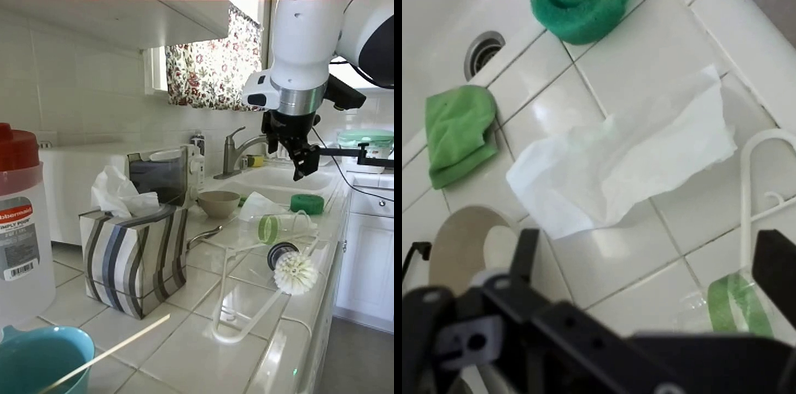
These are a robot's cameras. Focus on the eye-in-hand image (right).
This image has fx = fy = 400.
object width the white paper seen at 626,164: 3.1 inches
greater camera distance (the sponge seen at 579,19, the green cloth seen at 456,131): the green cloth
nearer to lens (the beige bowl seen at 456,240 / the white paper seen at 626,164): the white paper
